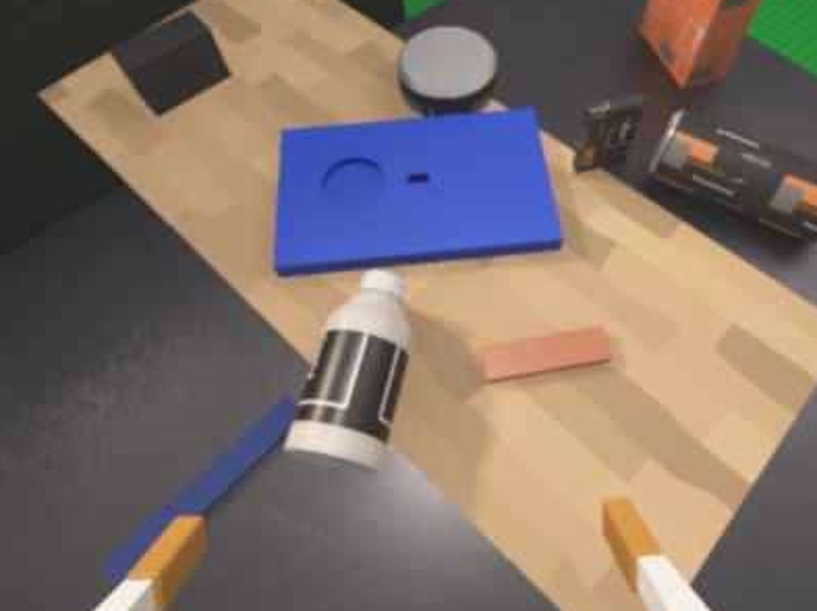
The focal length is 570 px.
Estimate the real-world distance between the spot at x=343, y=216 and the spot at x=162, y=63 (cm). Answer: around 20.8 cm
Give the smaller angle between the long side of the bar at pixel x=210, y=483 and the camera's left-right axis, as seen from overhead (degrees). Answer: around 45°
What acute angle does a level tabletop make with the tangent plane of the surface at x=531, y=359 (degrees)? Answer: around 1°
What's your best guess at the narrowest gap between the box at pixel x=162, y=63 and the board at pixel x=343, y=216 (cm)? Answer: around 10.0 cm
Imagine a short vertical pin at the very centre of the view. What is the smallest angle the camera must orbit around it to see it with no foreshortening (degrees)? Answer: around 64°
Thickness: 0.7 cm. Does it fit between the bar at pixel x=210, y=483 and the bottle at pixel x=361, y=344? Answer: yes
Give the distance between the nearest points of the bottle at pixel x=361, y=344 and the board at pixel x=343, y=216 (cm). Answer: around 2.4 cm
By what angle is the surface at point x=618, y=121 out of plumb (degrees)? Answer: around 0°
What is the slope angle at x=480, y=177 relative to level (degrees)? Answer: around 0°
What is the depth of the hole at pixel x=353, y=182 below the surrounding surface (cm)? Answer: around 0.7 cm
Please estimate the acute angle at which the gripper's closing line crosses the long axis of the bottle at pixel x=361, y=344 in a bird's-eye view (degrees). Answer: around 76°
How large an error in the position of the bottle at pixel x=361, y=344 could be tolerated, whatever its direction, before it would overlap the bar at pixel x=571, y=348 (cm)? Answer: around 4.6 cm
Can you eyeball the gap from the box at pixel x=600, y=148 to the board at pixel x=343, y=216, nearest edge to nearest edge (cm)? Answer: around 2.4 cm
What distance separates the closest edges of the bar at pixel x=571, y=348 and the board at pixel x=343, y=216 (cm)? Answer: around 6.7 cm
